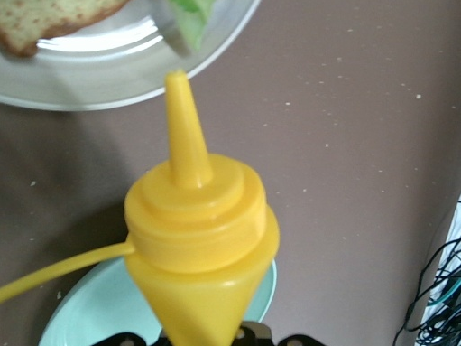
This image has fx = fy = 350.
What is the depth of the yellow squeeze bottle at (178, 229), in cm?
9.7
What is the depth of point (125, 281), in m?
0.252
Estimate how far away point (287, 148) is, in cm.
29.2
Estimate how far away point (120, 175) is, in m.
0.220
